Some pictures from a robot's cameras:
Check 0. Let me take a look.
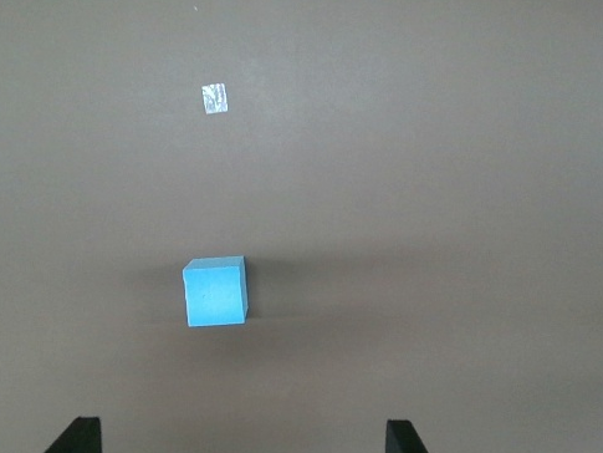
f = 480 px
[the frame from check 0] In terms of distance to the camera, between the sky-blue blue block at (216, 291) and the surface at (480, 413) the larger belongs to the surface at (480, 413).
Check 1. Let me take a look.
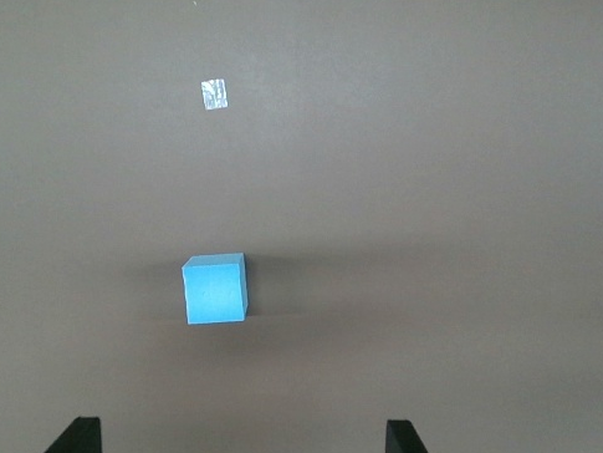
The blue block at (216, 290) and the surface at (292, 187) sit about 142 mm from each other.
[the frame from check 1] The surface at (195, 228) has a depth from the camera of 533 mm.
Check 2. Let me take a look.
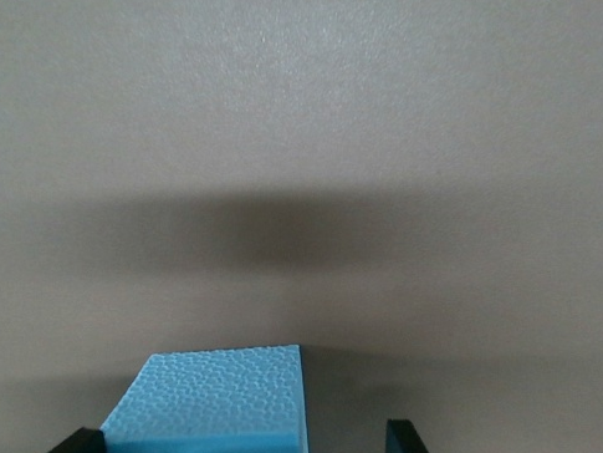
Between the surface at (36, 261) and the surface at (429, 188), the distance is 142 mm.
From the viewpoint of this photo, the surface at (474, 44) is 159 mm away.
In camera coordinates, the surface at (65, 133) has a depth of 161 mm.
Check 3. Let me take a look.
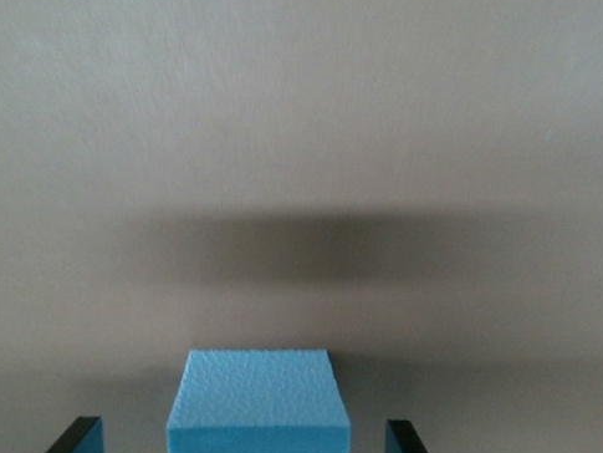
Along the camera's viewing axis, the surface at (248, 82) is 178 mm out.
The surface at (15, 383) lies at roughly 191 mm from the camera.
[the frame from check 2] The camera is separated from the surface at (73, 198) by 165 mm.
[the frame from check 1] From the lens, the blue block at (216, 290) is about 473 mm away.
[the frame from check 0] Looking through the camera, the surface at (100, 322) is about 545 mm away.
